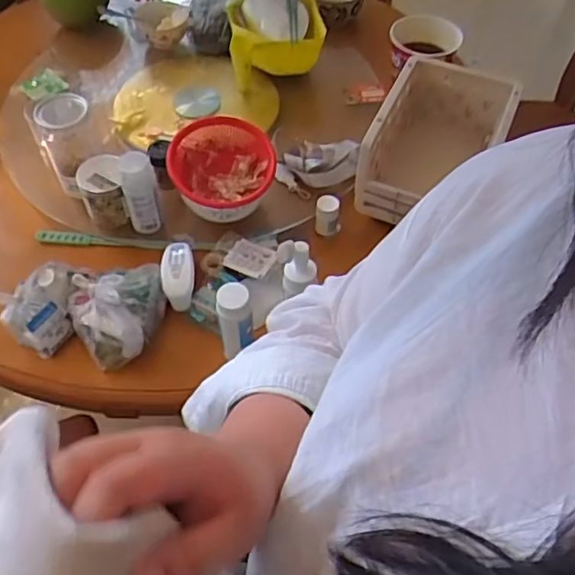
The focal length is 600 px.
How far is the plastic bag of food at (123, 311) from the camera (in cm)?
89.1
